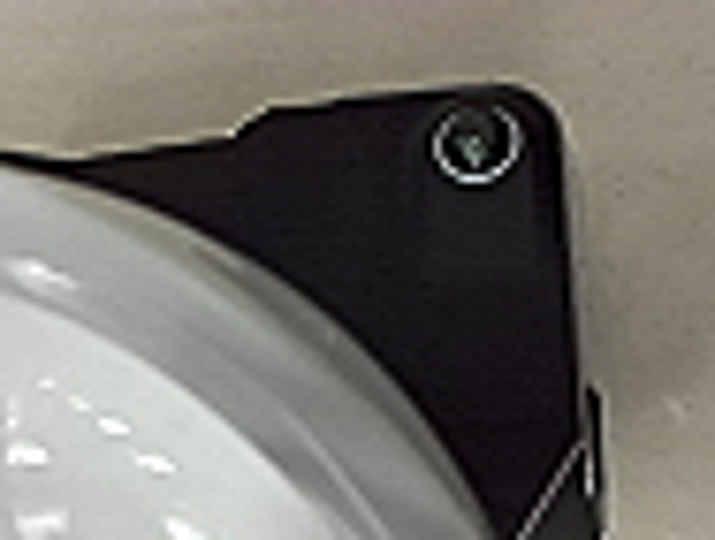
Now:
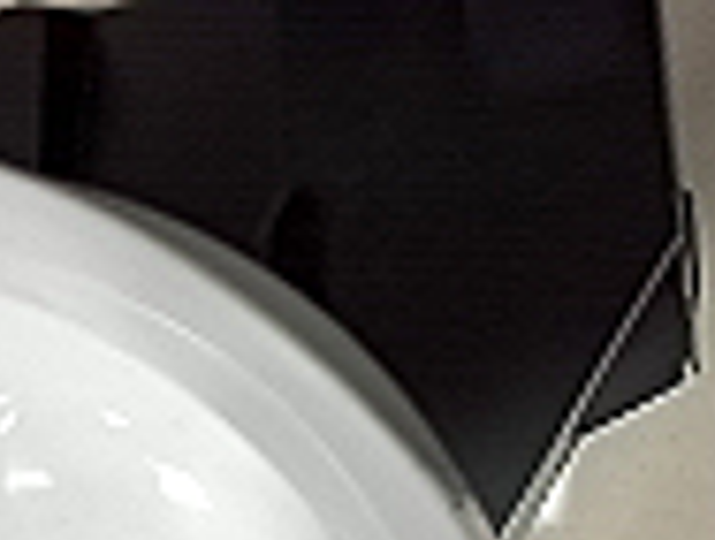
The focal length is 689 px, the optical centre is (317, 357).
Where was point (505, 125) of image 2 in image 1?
[433, 312]
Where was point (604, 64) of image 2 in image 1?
[524, 267]
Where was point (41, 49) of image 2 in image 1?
hidden
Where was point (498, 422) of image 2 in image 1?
out of view
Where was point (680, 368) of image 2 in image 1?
out of view
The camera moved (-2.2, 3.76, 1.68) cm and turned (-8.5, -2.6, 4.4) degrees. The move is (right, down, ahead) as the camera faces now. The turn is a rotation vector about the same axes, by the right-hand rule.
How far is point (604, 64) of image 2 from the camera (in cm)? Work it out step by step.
In image 1: (524, 267)
Lens distortion: small
With the camera's turn undone = (524, 267) rotated by (8.5, 2.6, -4.4) degrees = (554, 140)
Parallax in y = 140 - 64 = 76 px
Pixels from centre = 140 - 357 = -217 px
Depth = (focal length * move down - pixels from centre * move ahead) / parallax = (689 * 3.76 - (-217) * 1.68) / 76 = (2590.64 - (-364.56)) / 76 = 2955.2 / 76 = 38.9 cm
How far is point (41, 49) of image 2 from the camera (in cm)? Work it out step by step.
In image 1: hidden, so can't triangulate
Estimated depth: about 52.1 cm
